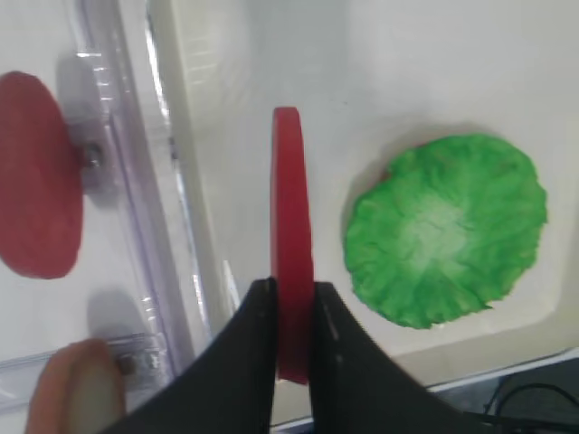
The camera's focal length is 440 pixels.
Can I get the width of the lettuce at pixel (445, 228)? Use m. Approximately 0.120 m
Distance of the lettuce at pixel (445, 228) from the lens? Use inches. Approximately 9.8 in
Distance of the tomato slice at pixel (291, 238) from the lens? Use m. Approximately 0.100 m
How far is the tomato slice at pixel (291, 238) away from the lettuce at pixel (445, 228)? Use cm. Approximately 17.3 cm
